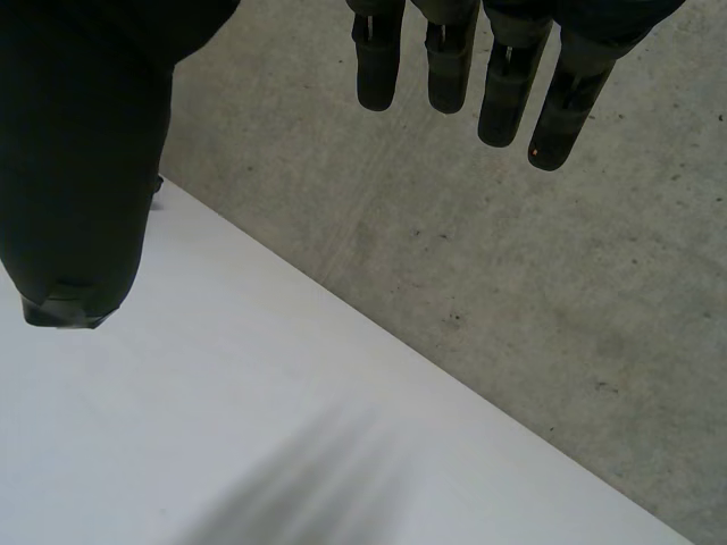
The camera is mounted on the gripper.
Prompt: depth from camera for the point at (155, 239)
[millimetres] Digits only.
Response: 567

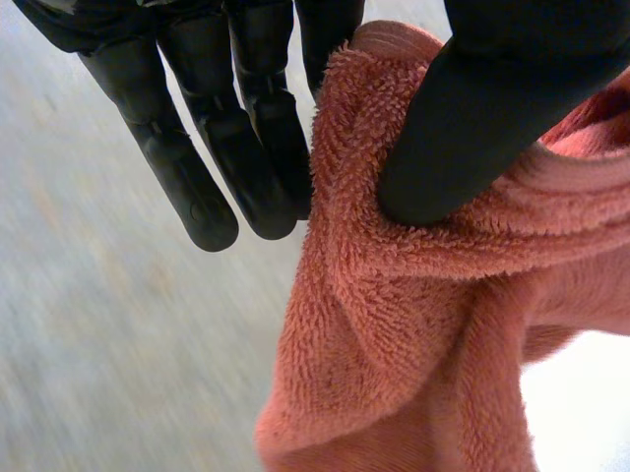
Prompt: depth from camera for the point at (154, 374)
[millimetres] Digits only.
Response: 547

